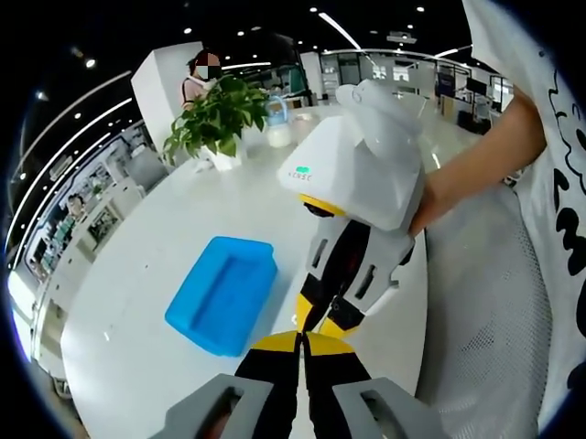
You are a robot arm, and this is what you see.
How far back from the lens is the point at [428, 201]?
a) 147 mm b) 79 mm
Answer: a)
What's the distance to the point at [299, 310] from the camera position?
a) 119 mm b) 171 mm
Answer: b)
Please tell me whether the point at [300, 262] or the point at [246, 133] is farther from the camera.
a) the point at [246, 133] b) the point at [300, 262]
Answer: a)
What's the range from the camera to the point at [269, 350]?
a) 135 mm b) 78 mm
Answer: b)
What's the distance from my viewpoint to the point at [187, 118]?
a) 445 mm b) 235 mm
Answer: a)
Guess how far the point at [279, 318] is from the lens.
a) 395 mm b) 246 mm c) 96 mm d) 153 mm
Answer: b)
